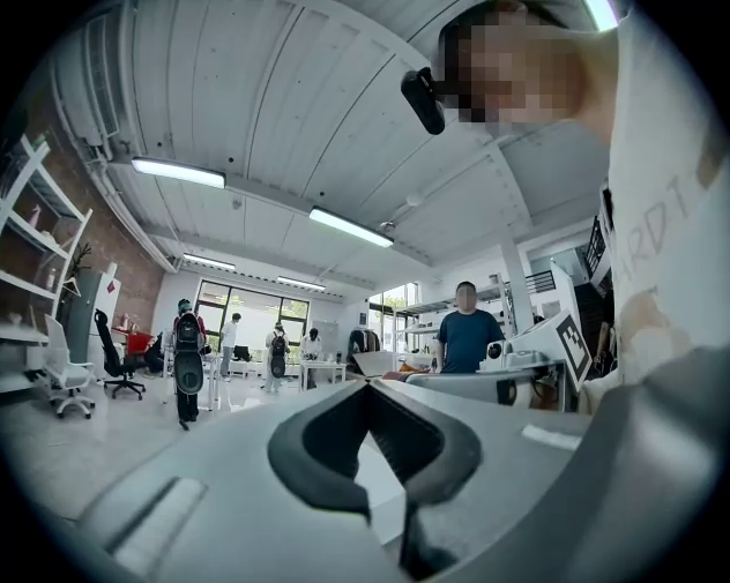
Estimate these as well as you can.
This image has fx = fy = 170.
(1) How far is the spot at 308,223 from the spot at 384,269 in feet? Digits only.
Solution: 6.8
(2) How far back is the spot at 384,269 relative to the spot at 419,212, as seen by the camera in feet? Digits only.
Solution: 6.0
(3) Do you think the spot at 308,223 or the spot at 375,193 is closer to the camera?
Solution: spot at 375,193
(4) How far does the spot at 366,283 lie from the point of view of this shot in feet? Digits only.
Solution: 16.0
(5) Depth to the spot at 505,215, please. Answer in feet. Digits only.
Solution: 6.6
(6) How far is the spot at 419,212 away from the spot at 505,215 in feet? Digits only.
Solution: 4.3
(7) Please tell me the depth of the spot at 354,186 as seen from the camera. Answer in feet. Digits only.
Solution: 6.2
(8) Measure the straight-line distance from the spot at 375,193 to the spot at 366,283. Answer in feet. Digits only.
Solution: 10.1
